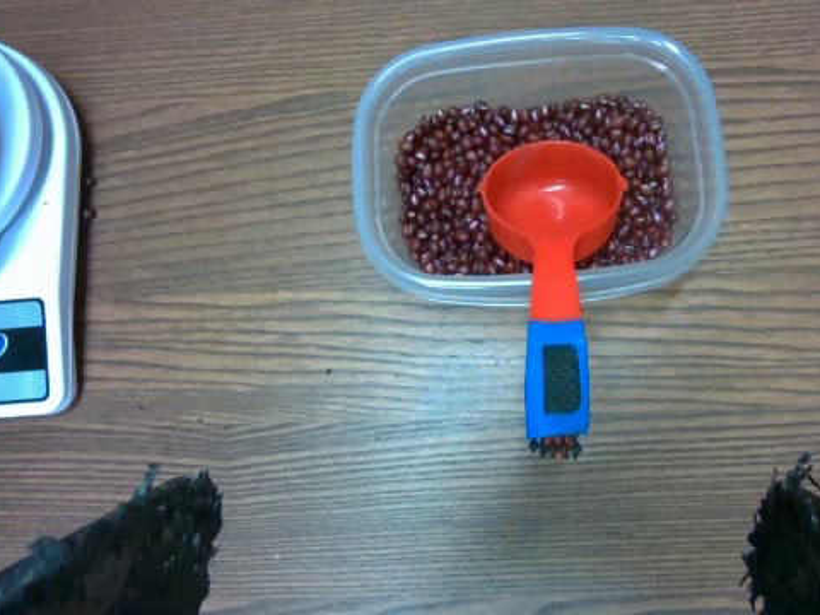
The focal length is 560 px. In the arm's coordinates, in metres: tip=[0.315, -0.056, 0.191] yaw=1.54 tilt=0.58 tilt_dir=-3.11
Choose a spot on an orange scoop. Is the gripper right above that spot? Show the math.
Orange scoop: pixel (552, 187)
Going straight down, the gripper lands at: (509, 427)
Gap right in the image: about 0.022 m
Gap up in the image: about 0.123 m
Image right, in the arm's axes = (cos(yaw), sin(yaw)) = (cos(1.54), sin(1.54)) = (0.031, 1.000)
Image up, in the arm's axes = (-sin(yaw), cos(yaw)) = (-1.000, 0.031)
Move = gap right * image right + gap up * image up = 0.022 * (0.031, 1.000) + 0.123 * (-1.000, 0.031) = (-0.122, 0.026) m
Target = tip + move = (0.315, -0.056) + (-0.122, 0.026) = (0.193, -0.030) m
Length of the move = sqrt((-0.122)^2 + 0.026^2) = 0.125 m
Lined up (within 0.02 m)? 0.125 >= 0.02, so no
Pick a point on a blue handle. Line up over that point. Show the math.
Blue handle: pixel (556, 381)
Going straight down, the gripper lands at: (509, 427)
Gap right in the image: about 0.018 m
Gap up in the image: about 0.023 m
Image right, in the arm's axes = (cos(yaw), sin(yaw)) = (cos(1.54), sin(1.54)) = (0.031, 1.000)
Image up, in the arm's axes = (-sin(yaw), cos(yaw)) = (-1.000, 0.031)
Move = gap right * image right + gap up * image up = 0.018 * (0.031, 1.000) + 0.023 * (-1.000, 0.031) = (-0.022, 0.019) m
Target = tip + move = (0.315, -0.056) + (-0.022, 0.019) = (0.293, -0.037) m
Length of the move = sqrt((-0.022)^2 + 0.019^2) = 0.029 m
Lined up to begin with (within 0.02 m)? 0.029 >= 0.02, so no
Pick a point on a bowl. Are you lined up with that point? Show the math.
Bowl: pixel (518, 69)
Going straight down, the gripper lands at: (509, 427)
Gap right in the image: about 0.004 m
Gap up in the image: about 0.166 m
Image right, in the arm's axes = (cos(yaw), sin(yaw)) = (cos(1.54), sin(1.54)) = (0.031, 1.000)
Image up, in the arm's axes = (-sin(yaw), cos(yaw)) = (-1.000, 0.031)
Move = gap right * image right + gap up * image up = 0.004 * (0.031, 1.000) + 0.166 * (-1.000, 0.031) = (-0.166, 0.009) m
Target = tip + move = (0.315, -0.056) + (-0.166, 0.009) = (0.149, -0.047) m
Length of the move = sqrt((-0.166)^2 + 0.009^2) = 0.166 m
Lined up (within 0.02 m)? 0.166 >= 0.02, so no
